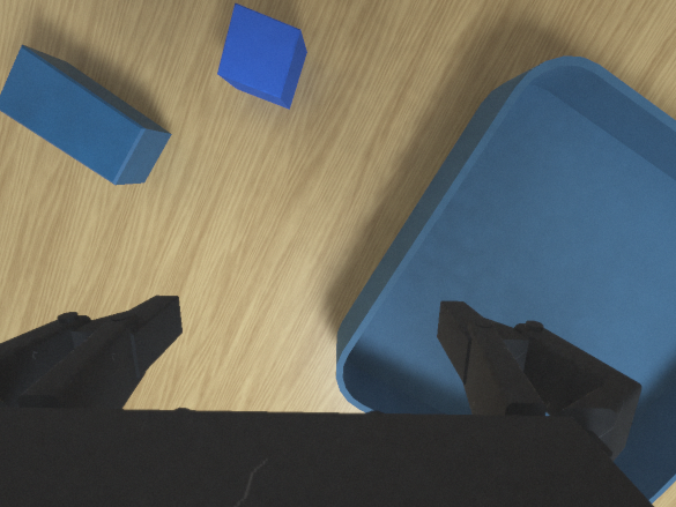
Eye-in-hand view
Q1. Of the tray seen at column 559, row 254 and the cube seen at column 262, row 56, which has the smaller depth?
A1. the cube

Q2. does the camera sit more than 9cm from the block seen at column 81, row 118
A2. yes

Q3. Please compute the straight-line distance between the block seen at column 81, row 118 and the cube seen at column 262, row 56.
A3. 12.3cm

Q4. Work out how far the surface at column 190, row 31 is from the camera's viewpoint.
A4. 22.5cm

